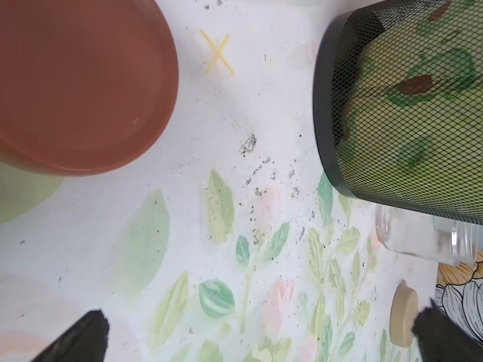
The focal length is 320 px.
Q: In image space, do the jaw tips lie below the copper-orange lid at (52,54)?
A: Yes
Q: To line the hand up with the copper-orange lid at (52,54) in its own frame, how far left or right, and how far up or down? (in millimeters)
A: 72 millimeters left, 66 millimeters up
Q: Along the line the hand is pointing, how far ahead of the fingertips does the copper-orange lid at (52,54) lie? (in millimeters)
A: About 47 millimeters
